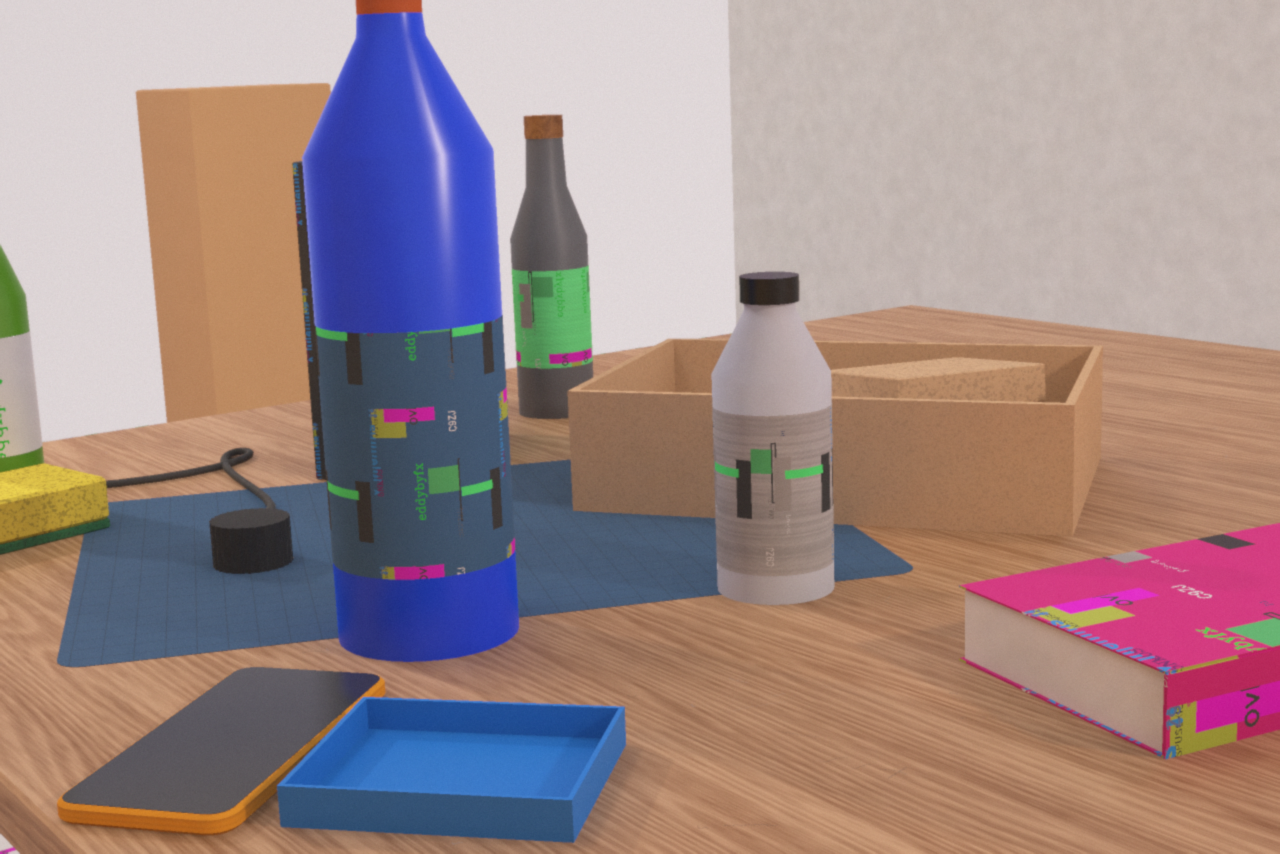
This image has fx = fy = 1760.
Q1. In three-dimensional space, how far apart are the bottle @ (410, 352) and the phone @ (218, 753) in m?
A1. ~0.198 m

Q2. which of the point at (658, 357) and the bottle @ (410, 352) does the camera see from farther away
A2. The point at (658, 357), I'd say.

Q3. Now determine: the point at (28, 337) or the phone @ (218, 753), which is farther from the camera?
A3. The point at (28, 337) is further.

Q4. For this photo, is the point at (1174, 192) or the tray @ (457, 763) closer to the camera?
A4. It's the tray @ (457, 763).

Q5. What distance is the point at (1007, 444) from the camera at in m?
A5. Looks like 0.986 m.

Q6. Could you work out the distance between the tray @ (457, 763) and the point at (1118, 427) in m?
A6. approx 0.714 m

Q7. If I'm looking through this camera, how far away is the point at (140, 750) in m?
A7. About 0.703 m from the camera.

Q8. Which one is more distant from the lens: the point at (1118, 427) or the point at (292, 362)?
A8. Farther: the point at (292, 362)

